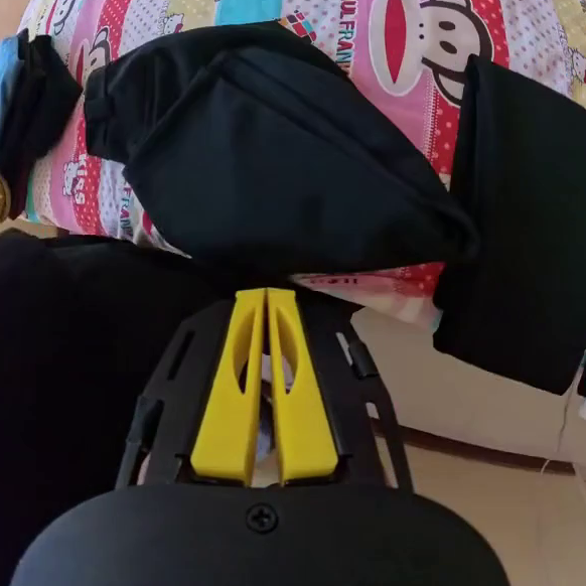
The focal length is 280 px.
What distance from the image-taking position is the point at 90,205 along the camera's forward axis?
435 mm

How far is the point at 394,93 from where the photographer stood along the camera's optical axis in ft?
0.904

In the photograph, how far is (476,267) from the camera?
0.881 ft

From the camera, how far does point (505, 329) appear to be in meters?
0.264

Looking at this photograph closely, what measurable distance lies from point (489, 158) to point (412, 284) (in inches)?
6.56

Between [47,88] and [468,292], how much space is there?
2.675 ft

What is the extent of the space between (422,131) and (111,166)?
478 mm

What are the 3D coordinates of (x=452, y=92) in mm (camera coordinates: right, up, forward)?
(195, 233, 257)

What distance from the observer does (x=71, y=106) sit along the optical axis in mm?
408

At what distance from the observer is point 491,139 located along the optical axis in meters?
0.235

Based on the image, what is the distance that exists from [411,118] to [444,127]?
0.040 meters

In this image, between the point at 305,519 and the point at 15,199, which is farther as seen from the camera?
the point at 15,199

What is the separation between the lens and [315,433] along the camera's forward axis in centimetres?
6.6

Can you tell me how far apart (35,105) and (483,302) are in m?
0.845

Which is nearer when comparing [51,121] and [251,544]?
[251,544]

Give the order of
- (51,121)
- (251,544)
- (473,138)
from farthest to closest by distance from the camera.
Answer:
(51,121) > (473,138) > (251,544)

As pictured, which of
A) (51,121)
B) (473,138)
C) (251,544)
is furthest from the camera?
(51,121)

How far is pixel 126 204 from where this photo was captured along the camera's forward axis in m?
0.403

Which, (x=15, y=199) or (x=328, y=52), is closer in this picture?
(x=328, y=52)

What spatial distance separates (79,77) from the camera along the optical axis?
0.394 m

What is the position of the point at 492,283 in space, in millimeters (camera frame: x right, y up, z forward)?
(214, 11, 262)

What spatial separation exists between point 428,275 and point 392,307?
2.30 inches

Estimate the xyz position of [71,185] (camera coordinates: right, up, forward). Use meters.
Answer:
(-0.447, 0.227, 0.442)
